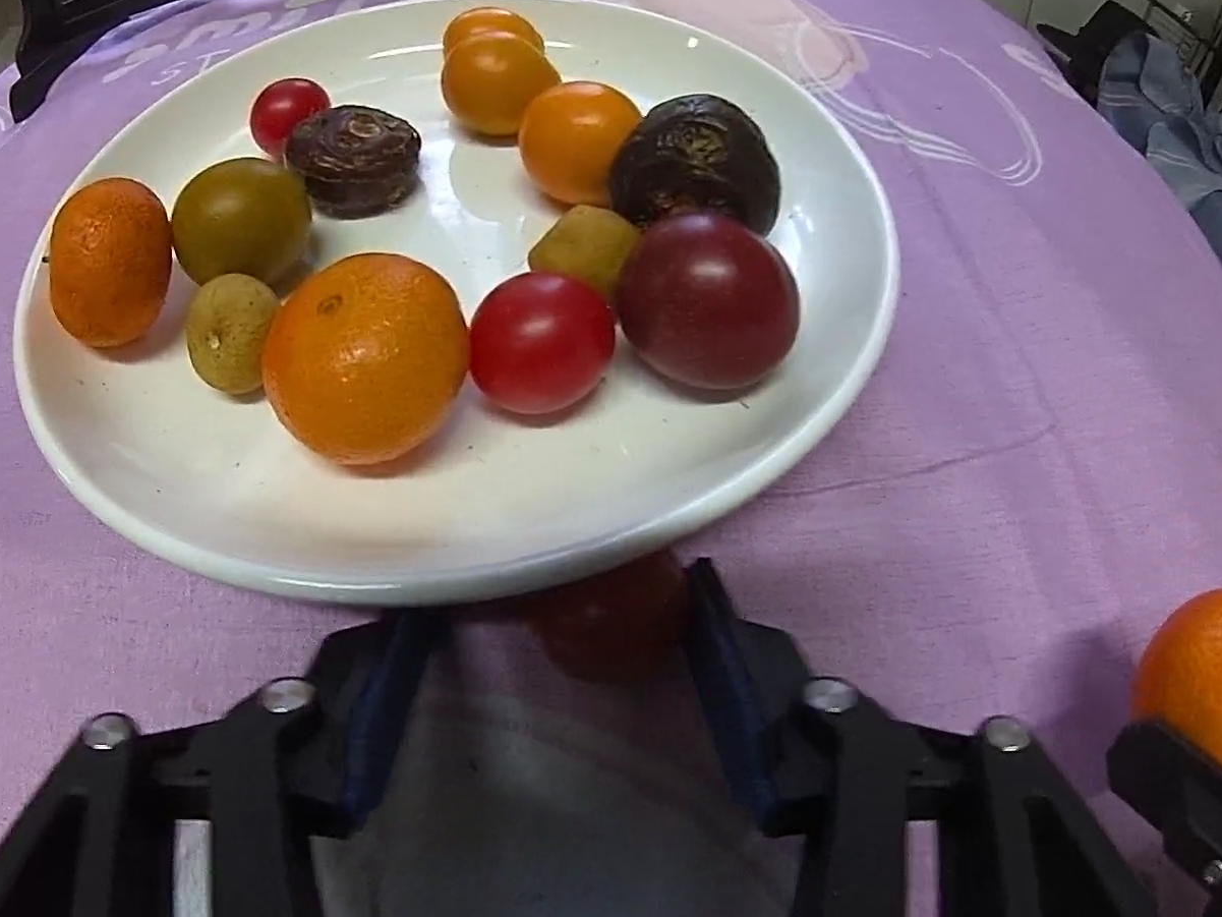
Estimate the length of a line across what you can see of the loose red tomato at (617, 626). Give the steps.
Physical size ~ 2.8 cm
Endpoints: (544, 652), (687, 603)
Size in pixels = sqrt((687 - 544)**2 + (652 - 603)**2) = 151 px
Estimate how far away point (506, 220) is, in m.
0.179
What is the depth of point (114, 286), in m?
0.123
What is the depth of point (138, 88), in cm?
24.8
